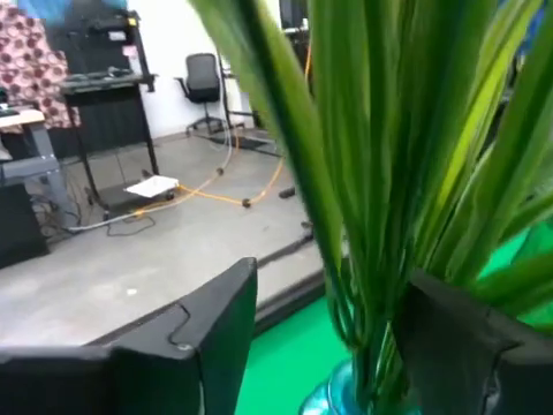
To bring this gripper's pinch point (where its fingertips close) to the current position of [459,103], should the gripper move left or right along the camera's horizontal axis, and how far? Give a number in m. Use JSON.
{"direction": "right", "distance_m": 0.021}

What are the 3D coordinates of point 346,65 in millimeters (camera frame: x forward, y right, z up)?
(69, 13, 26)

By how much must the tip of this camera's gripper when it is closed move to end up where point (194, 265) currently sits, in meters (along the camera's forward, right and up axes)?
(1.960, -0.466, -0.301)

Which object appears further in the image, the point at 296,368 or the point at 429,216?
the point at 296,368

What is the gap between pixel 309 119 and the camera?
0.07m

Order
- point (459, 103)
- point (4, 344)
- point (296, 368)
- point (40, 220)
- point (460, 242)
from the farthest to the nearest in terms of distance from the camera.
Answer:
point (40, 220)
point (4, 344)
point (296, 368)
point (460, 242)
point (459, 103)

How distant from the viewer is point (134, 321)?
1.69 meters

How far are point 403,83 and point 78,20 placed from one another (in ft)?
9.31

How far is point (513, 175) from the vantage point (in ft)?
0.27

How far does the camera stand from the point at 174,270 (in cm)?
203.8

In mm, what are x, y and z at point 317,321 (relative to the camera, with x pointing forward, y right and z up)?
(340, 38, -104)

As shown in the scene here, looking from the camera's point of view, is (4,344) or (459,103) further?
(4,344)

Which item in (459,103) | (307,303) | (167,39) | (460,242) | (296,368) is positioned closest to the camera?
(459,103)

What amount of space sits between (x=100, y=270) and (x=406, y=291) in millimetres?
2286

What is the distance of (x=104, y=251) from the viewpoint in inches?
90.69

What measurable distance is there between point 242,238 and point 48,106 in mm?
1688

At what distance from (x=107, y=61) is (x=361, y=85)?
9.512 ft

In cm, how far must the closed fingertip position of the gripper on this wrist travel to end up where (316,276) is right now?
28.0

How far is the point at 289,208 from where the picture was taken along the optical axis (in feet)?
8.71

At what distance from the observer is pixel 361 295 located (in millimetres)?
89

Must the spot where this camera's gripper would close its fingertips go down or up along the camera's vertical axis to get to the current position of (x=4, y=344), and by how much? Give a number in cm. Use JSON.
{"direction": "down", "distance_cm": 56.4}

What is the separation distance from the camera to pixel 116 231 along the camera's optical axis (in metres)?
2.56

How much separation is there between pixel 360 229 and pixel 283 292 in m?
0.29

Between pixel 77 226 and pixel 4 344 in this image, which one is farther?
pixel 77 226

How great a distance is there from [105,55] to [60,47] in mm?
261

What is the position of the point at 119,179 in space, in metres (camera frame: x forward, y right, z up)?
(3.160, -1.312, 0.235)

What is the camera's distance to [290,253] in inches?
82.39
